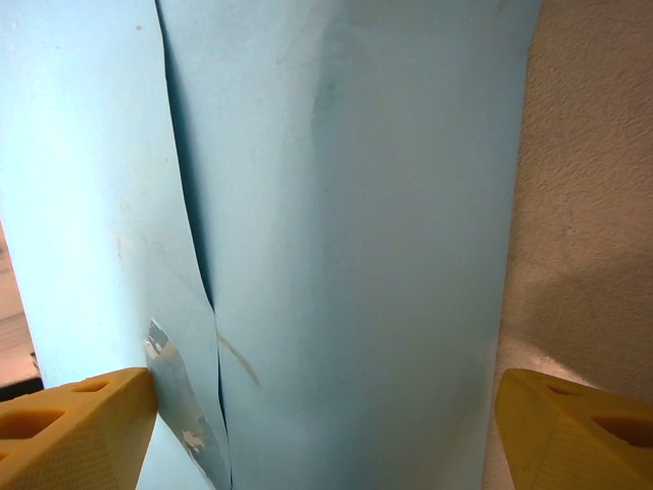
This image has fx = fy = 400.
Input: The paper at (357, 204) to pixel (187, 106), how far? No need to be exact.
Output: 3 centimeters
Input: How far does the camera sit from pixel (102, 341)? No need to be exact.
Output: Roughly 11 centimeters.
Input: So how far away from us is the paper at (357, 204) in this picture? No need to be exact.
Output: The camera is 6 centimeters from the paper at (357, 204).
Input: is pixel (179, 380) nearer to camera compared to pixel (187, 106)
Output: no
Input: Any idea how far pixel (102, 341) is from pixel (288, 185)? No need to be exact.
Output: approx 9 centimeters
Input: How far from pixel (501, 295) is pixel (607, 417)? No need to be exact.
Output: It comes to 3 centimeters.
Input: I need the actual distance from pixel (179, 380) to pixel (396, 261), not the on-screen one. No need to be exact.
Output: I get 6 centimeters.
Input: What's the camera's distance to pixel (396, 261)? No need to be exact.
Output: Pixel (396, 261) sits about 7 centimeters away.
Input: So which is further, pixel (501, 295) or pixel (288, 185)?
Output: The farther one is pixel (501, 295).
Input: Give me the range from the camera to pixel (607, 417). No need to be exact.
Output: It's roughly 7 centimeters from the lens.
